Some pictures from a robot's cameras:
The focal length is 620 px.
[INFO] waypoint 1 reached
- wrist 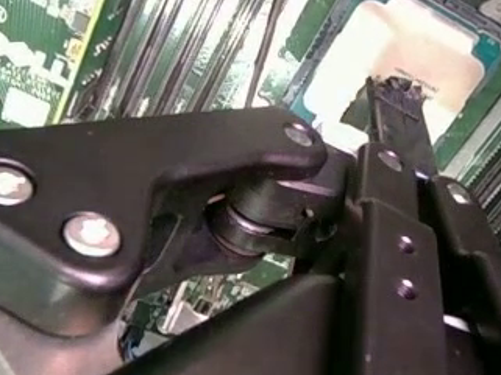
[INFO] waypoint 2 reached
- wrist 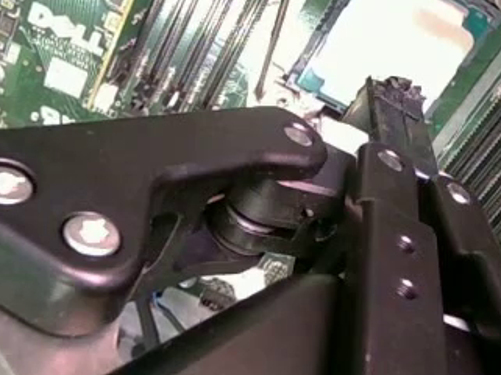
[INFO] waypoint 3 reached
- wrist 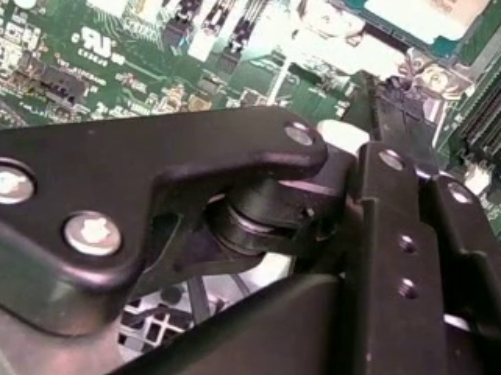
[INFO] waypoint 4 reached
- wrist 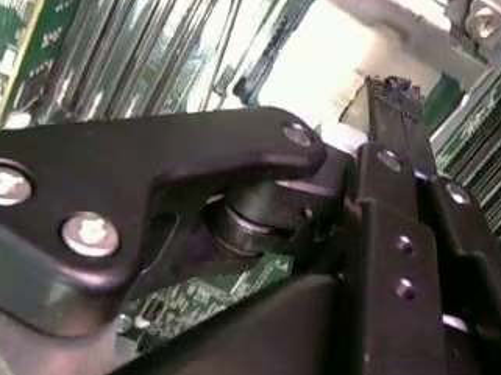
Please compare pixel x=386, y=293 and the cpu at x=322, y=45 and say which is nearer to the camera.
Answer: pixel x=386, y=293
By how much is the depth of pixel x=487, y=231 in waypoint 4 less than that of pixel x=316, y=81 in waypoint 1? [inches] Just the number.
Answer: 2.6
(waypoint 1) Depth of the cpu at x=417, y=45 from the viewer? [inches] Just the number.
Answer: 6.6
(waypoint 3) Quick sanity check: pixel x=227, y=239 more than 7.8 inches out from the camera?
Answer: no
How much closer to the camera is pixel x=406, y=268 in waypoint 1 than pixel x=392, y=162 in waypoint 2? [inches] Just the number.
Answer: 1.4
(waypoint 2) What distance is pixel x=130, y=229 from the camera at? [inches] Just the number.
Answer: 3.0
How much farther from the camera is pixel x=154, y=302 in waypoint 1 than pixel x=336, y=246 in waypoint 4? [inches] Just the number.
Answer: 5.7
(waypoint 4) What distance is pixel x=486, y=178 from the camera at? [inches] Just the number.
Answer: 7.6
